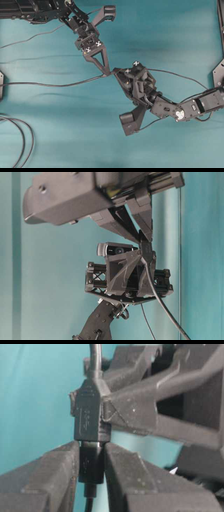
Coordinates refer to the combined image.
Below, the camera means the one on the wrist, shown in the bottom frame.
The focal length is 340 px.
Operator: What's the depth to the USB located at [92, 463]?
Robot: About 159 millimetres
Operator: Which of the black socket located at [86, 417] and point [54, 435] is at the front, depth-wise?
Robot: The black socket located at [86, 417]
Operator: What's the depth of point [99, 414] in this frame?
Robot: About 136 millimetres
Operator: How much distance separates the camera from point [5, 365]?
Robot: About 300 millimetres
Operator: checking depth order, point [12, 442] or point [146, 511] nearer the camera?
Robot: Point [146, 511]
